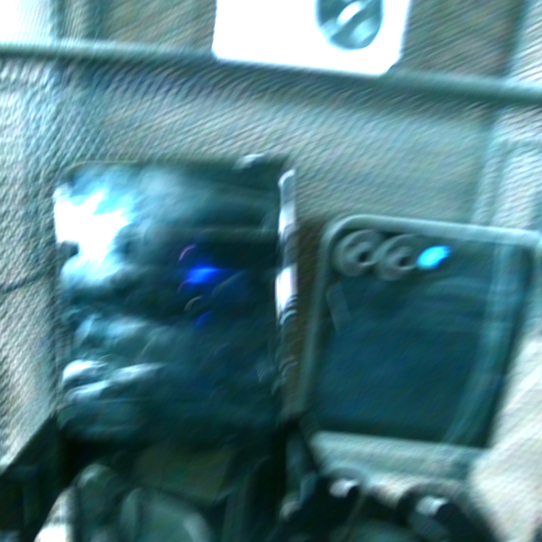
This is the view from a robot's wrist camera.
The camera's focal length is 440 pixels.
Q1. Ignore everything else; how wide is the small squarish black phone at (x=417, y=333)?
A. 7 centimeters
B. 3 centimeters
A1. A

